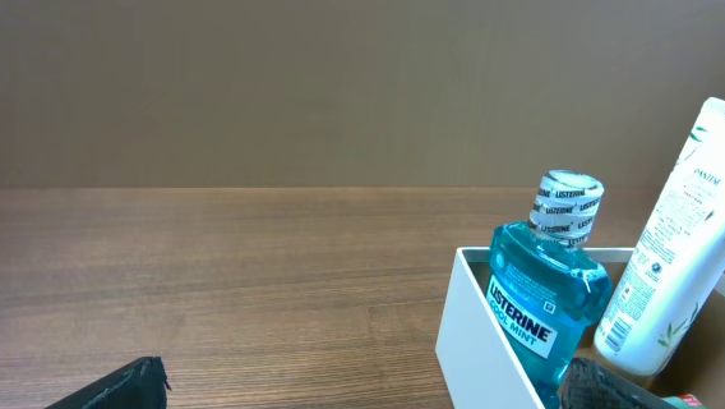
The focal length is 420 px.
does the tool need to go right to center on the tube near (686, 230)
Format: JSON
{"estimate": true}

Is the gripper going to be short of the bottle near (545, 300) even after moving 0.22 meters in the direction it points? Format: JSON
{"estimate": false}

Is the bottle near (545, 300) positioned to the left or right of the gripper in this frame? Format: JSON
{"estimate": "right"}

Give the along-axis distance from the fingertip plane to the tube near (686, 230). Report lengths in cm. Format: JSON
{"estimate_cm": 15.9}

